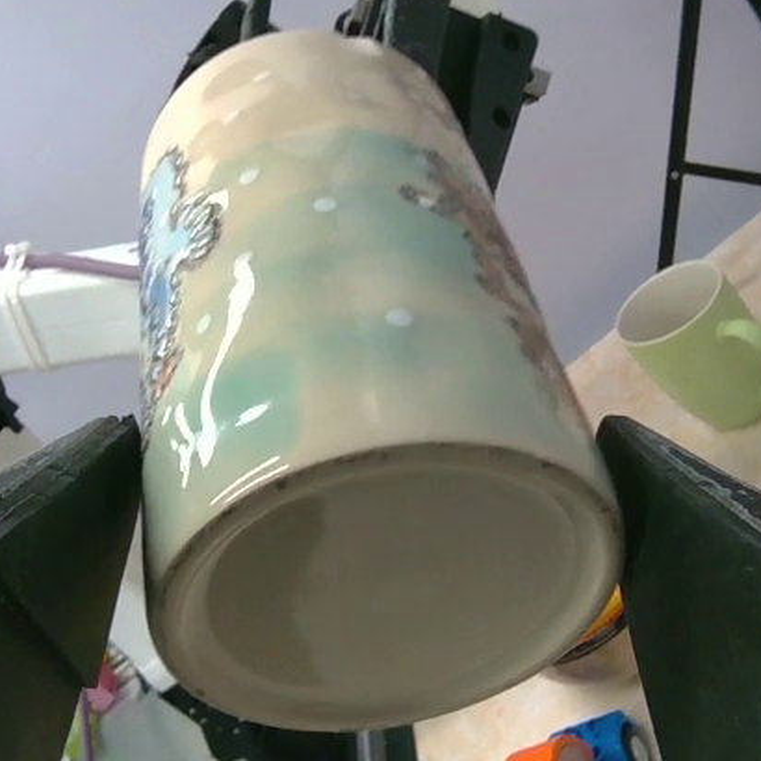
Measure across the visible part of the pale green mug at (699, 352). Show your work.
Physical span ≈ 7.7 cm
Edges: (660, 387), (748, 310)
Span in pixels = sqrt((748 - 660)^2 + (387 - 310)^2) = 117 px
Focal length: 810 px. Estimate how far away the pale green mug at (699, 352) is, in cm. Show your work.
Distance from the camera = focal length * physical span / span in pixels = 810 * 7.7 / 117 = 53.3 cm
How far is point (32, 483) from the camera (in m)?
0.11
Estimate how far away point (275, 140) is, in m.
0.16
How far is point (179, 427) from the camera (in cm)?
12.0
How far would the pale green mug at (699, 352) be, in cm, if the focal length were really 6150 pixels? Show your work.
Distance from the camera = focal length * physical span / span in pixels = 6150 * 7.7 / 117 = 404.7 cm
